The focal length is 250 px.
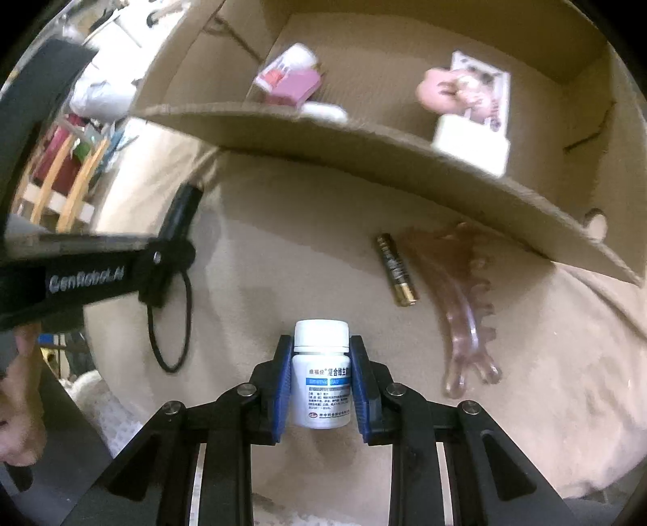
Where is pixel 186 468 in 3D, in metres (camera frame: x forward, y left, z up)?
(0.048, 0.039, -0.054)

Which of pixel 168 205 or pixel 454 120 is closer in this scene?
pixel 454 120

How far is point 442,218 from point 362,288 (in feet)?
0.213

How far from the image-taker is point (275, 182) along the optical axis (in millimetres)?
156

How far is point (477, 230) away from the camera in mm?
129

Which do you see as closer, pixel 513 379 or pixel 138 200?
pixel 513 379

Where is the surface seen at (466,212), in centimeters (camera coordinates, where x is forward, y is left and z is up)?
(12.3, -8.3, 3.9)

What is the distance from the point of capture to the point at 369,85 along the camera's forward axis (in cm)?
13.9

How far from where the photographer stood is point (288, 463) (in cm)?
12.4

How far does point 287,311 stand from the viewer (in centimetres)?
14.0

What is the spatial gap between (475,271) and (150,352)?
23.0cm

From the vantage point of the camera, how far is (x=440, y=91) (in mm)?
100

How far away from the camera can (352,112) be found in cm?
14.6

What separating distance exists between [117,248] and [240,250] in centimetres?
7.9

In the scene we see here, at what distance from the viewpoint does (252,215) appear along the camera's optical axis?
0.154 meters

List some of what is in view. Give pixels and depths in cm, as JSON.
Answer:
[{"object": "battery", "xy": [396, 269], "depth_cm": 13.4}, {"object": "box", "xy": [364, 138], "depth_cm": 6.8}, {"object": "bottle", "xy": [322, 374], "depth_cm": 9.8}]

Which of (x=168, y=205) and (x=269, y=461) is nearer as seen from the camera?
(x=269, y=461)

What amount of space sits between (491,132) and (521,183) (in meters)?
0.057
